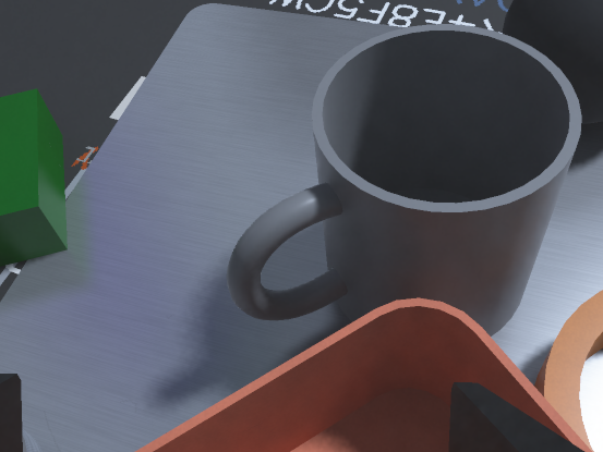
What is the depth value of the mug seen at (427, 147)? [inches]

About 9.8 inches

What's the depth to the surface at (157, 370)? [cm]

About 23.6 centimetres

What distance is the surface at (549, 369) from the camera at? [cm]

About 19.9 centimetres

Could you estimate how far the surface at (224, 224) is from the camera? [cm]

About 27.1 centimetres

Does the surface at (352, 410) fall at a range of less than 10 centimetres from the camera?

Nope

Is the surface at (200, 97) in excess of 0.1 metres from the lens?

Yep

